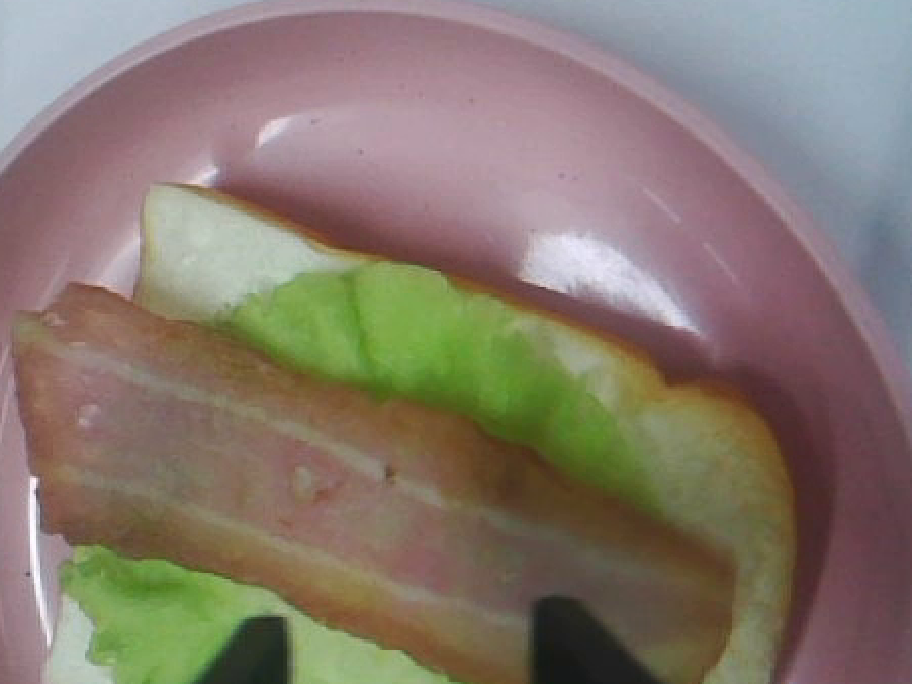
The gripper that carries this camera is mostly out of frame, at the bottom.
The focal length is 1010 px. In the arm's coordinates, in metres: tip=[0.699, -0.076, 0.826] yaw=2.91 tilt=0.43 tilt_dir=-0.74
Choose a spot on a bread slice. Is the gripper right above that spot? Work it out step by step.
Bread slice: at (201, 243)
Where the gripper would land: (497, 565)
Gap right in the image: about -0.064 m
Gap up in the image: about 0.052 m
Image right, in the arm's axes = (cos(yaw), sin(yaw)) = (cos(2.91), sin(2.91)) = (-0.973, 0.230)
Image up, in the arm's axes = (-sin(yaw), cos(yaw)) = (-0.230, -0.973)
Move = gap right * image right + gap up * image up = -0.064 * (-0.973, 0.230) + 0.052 * (-0.230, -0.973) = (0.050, -0.065) m
New position = tip + move = (0.699, -0.076) + (0.050, -0.065) = (0.749, -0.141) m
Distance to move = sqrt(0.050^2 + (-0.065)^2) = 0.082 m
Lined up (within 0.02 m)? 0.082 >= 0.02, so no
